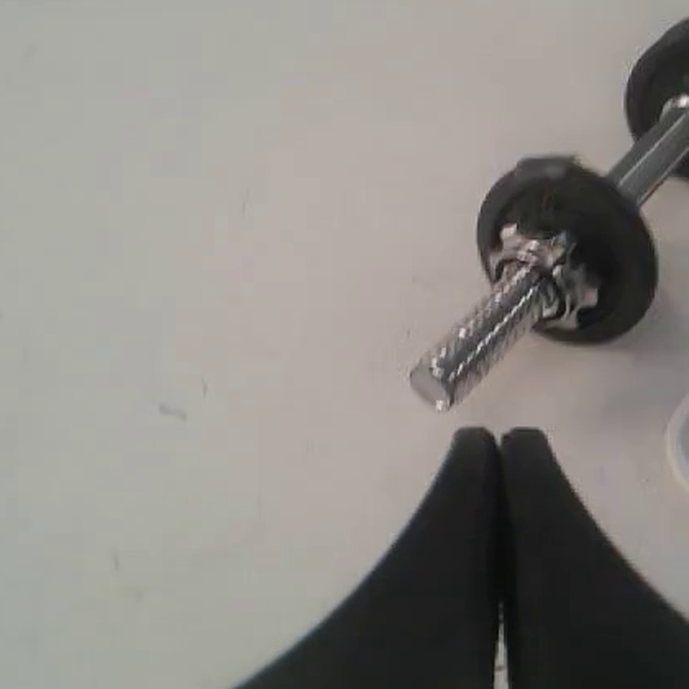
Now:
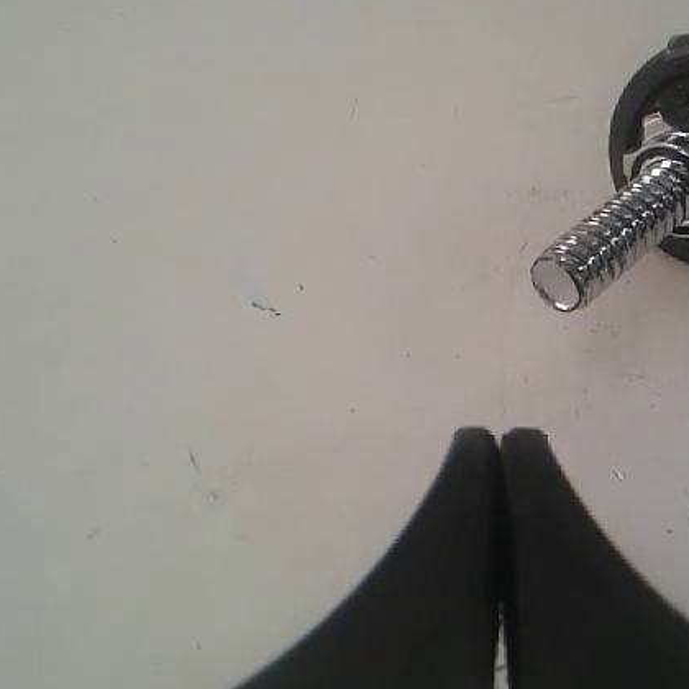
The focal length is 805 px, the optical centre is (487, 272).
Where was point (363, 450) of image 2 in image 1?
[274, 549]
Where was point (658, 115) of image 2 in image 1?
[513, 226]
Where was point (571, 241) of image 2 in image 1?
[442, 354]
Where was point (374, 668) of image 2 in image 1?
on the gripper
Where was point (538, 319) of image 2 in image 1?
[421, 412]
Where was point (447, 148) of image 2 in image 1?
[338, 242]
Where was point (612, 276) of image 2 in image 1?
[480, 376]
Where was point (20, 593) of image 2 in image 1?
out of view
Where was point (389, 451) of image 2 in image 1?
[298, 548]
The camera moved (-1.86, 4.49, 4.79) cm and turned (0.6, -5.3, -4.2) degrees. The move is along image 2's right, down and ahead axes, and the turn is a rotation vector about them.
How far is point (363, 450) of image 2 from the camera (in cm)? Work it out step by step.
Match in image 1: (274, 549)
Lens distortion: small
Without the rotation = (274, 549) rotated by (-0.6, 5.3, 4.2) degrees = (332, 539)
Disparity in y = 539 − 450 = 89 px
Pixels from centre = 539 − 272 = 267 px
Depth = (focal length × move down − pixels from centre × move ahead) ÷ disparity = (805 × 4.49 − 267 × 4.79) ÷ 89 = (3614.45 − 1278.93) ÷ 89 = 2335.52 ÷ 89 = 26.2 cm
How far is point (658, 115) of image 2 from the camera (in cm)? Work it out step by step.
Match in image 1: (513, 226)
Lens distortion: small
Without the rotation = (513, 226) rotated by (-0.6, 5.3, 4.2) degrees = (591, 239)
Disparity in y = 239 − 115 = 124 px
Pixels from centre = 239 − 272 = -33 px
Depth = (focal length × move down − pixels from centre × move ahead) ÷ disparity = (805 × 4.49 − (-33) × 4.79) ÷ 124 = (3614.45 − (-158.07)) ÷ 124 = 3772.52 ÷ 124 = 30.4 cm
